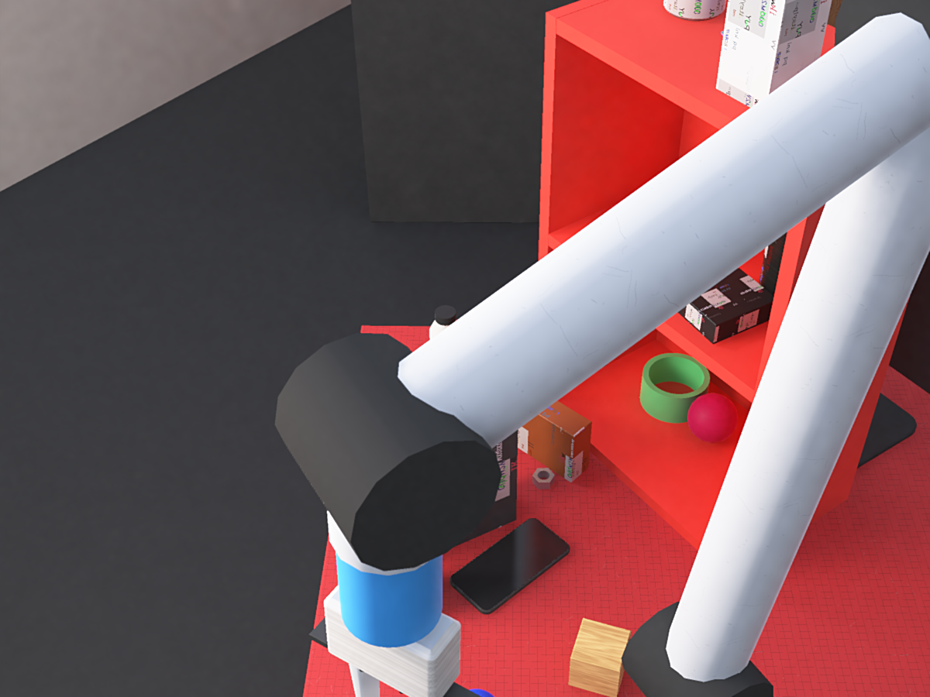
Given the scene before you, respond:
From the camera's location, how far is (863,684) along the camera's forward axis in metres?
1.310

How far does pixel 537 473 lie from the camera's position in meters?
1.539

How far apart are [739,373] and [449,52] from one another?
1.936 m

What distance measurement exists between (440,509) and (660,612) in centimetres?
50.1

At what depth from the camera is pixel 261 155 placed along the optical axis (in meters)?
3.635

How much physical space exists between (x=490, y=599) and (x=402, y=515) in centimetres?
77.7

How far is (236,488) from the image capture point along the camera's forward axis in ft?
8.530

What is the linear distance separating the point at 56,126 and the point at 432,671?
3.205 m

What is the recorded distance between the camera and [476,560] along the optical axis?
56.71 inches

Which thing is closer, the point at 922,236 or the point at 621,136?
the point at 922,236

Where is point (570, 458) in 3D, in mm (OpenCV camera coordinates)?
(138, 143, 1514)

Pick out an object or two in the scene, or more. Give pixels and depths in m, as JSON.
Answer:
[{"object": "nut", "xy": [543, 474], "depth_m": 1.548}, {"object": "phone", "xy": [509, 565], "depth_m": 1.433}]

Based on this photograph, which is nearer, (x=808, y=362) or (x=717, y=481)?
(x=808, y=362)

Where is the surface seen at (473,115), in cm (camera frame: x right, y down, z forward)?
(2.4, -62.5, 310.6)

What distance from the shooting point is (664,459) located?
1.548 meters

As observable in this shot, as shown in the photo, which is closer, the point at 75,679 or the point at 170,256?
the point at 75,679

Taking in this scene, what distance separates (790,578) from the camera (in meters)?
1.422

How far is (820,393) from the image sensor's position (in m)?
0.846
